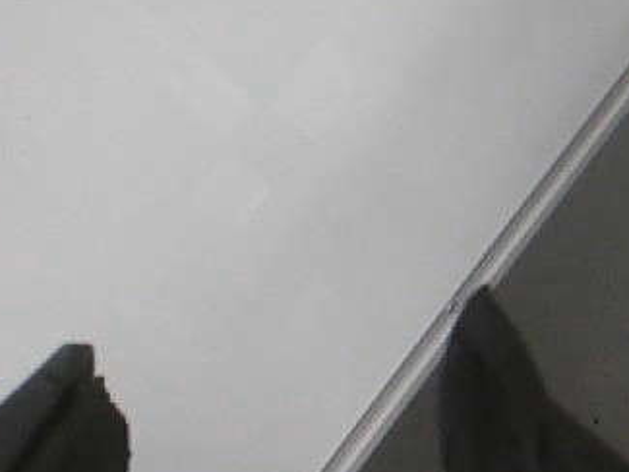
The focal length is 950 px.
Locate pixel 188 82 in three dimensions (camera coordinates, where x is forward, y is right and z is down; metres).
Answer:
(0.330, -0.044, -0.054)

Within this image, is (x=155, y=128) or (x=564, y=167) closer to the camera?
(x=155, y=128)

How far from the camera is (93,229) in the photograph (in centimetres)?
32.7

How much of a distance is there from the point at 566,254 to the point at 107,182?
934 millimetres

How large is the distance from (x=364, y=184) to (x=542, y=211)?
0.105m

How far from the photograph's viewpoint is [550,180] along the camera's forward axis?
0.448 meters

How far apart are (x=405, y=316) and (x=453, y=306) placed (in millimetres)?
28

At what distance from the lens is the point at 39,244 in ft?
1.042

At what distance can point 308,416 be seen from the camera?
0.412 meters

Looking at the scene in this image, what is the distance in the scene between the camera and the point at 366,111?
378 mm

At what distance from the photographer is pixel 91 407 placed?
0.349 ft

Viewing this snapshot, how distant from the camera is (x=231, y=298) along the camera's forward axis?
36.9cm

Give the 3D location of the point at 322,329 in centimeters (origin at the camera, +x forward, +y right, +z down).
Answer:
(40.1, 0.3, 3.9)

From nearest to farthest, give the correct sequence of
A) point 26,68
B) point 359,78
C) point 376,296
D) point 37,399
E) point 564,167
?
point 37,399 < point 26,68 < point 359,78 < point 376,296 < point 564,167

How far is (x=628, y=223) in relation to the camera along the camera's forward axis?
118.1cm

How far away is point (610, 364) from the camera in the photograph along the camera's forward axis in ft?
3.733

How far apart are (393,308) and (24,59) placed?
199 mm

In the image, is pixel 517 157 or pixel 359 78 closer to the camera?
pixel 359 78

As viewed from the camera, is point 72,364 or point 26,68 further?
point 26,68

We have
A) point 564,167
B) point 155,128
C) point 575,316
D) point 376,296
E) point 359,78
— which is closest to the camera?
point 155,128

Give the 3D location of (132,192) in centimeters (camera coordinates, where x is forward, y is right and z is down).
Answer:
(33.1, -6.4, -1.5)

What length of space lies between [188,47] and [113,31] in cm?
2.8

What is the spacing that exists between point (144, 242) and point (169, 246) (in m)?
0.011
